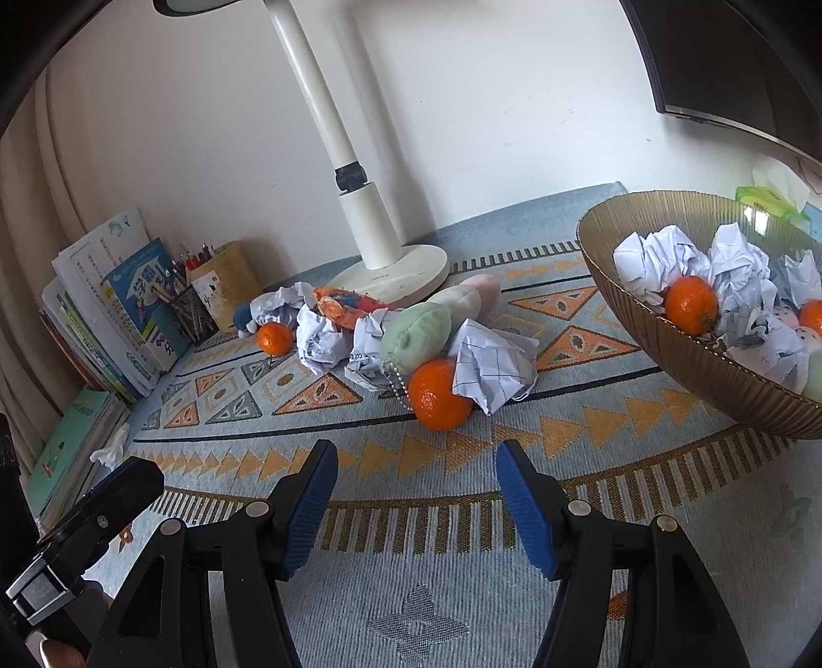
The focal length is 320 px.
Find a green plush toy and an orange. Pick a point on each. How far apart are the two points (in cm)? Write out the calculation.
Green plush toy: pixel (417, 335), depth ~ 16.5 cm
Orange: pixel (441, 409), depth ~ 16.5 cm
Gap in the image plane ~ 4.0 cm
Depth gap = 16.5 - 16.5 = 0.0 cm
Total distance = sqrt(gap in the image plane**2 + depth gap**2) = sqrt(4.0**2 + 0.0**2) = 4.0 cm
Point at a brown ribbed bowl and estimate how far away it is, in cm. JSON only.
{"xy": [600, 240], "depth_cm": 19.1}
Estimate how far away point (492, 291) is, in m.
0.212
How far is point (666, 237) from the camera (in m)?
0.149
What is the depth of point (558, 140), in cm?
29.6
